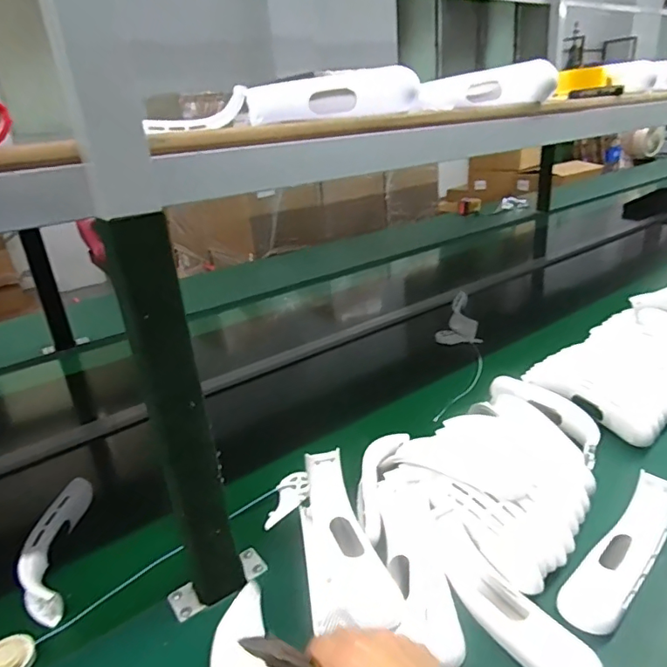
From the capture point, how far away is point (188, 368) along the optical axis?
0.432 m

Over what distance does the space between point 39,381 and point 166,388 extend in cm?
99.4

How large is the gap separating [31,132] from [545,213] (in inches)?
90.09

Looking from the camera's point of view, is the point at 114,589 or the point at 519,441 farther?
the point at 519,441

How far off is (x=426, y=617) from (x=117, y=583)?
352 millimetres

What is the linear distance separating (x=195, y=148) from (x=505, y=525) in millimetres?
473

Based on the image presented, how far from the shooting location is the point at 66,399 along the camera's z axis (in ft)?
4.304

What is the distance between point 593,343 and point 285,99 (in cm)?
68.8

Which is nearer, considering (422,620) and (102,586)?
(422,620)

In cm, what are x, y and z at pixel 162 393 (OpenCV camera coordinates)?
(-14.5, 5.1, 42.5)

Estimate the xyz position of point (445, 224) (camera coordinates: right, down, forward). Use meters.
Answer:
(0.528, -0.512, 2.352)

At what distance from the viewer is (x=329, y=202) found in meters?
2.219

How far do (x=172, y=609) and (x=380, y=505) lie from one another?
9.58 inches

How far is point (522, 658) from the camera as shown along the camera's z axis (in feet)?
1.416

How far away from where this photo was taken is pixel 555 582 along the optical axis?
0.496 metres

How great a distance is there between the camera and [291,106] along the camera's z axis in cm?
61.6

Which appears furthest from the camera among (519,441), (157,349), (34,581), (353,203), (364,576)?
(353,203)

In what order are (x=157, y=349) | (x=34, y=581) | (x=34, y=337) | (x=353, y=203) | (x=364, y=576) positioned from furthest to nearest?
(x=353, y=203), (x=34, y=337), (x=34, y=581), (x=364, y=576), (x=157, y=349)

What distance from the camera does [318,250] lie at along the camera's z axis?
7.512 feet

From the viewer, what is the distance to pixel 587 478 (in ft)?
1.970

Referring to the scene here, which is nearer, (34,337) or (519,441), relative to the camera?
(519,441)

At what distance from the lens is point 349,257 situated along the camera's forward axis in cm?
238.3

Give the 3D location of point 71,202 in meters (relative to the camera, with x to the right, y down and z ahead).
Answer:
(-0.217, -0.109, 0.413)
